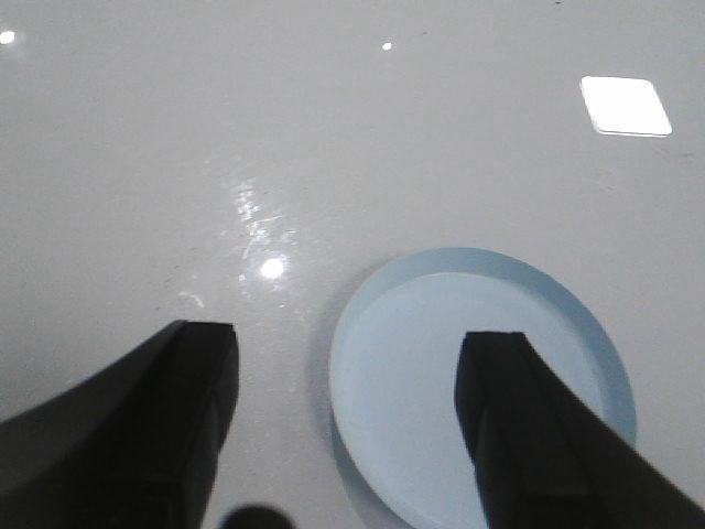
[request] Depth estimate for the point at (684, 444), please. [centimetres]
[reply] 33.4
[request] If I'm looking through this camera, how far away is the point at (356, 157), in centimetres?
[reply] 44.4
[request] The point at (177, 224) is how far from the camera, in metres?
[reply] 0.393
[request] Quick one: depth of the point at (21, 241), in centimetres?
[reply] 37.4
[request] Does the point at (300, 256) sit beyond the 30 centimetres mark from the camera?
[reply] Yes.
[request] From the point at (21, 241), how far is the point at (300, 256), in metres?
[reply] 0.191
